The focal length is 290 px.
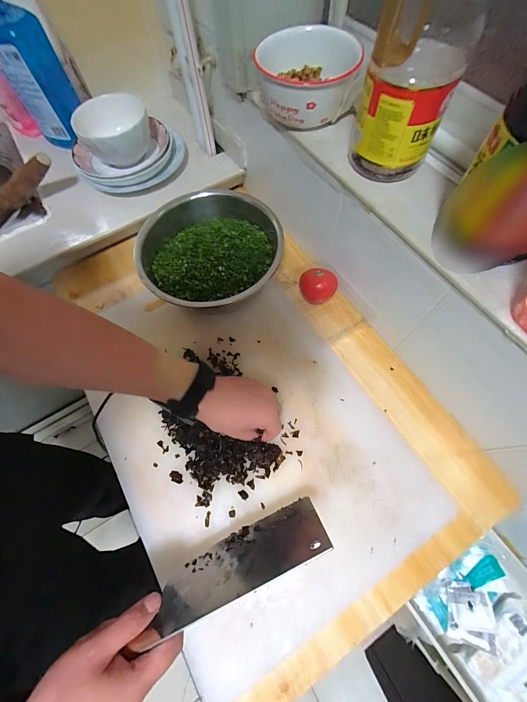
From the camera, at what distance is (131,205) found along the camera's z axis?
0.64 m

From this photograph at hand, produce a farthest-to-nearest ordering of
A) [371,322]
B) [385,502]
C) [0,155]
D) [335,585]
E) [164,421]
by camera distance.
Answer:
1. [0,155]
2. [371,322]
3. [164,421]
4. [385,502]
5. [335,585]

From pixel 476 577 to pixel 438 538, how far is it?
0.739 feet

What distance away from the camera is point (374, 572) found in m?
0.38

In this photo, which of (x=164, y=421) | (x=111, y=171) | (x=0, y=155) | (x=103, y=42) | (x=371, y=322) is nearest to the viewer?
(x=164, y=421)

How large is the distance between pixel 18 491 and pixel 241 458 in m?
0.29

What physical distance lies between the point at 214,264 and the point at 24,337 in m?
0.32

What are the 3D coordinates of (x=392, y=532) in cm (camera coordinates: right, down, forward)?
(17.6, 24.8, 39.5)

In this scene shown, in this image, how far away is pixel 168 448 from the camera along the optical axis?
1.485 ft

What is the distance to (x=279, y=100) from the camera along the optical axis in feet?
1.30

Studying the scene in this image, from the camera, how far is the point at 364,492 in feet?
1.36

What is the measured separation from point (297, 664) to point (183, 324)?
0.51m

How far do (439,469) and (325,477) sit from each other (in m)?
0.17

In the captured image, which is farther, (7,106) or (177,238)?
(7,106)

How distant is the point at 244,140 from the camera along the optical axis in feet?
2.01

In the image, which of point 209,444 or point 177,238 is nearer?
point 209,444

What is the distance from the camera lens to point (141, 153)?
23.81 inches

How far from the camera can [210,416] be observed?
339mm

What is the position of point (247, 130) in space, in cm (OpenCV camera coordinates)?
(-3.2, -44.9, 58.9)

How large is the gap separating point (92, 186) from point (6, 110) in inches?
12.98

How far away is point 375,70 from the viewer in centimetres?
30.2

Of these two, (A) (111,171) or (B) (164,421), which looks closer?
(B) (164,421)

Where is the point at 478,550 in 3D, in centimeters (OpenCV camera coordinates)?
(38.5, 35.7, 51.7)
